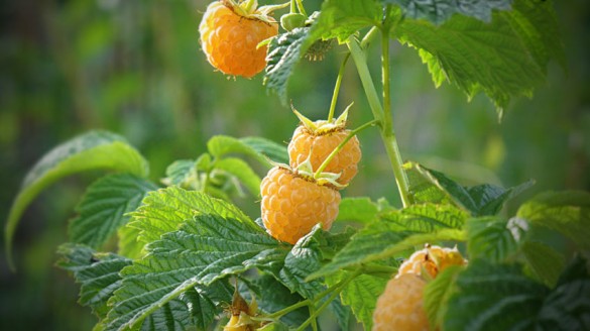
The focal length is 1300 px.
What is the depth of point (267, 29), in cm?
35.0
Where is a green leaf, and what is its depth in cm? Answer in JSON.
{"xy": [396, 235], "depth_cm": 27.2}
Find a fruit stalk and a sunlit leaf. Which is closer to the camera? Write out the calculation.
Fruit stalk: pixel (380, 112), depth ≈ 31.4 cm
Sunlit leaf: pixel (72, 164), depth ≈ 42.9 cm
Comparison: 31.4 < 42.9
Answer: fruit stalk
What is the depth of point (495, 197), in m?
0.295
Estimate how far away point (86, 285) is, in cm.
33.9
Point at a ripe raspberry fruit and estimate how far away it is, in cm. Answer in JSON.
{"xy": [296, 204], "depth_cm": 31.4}
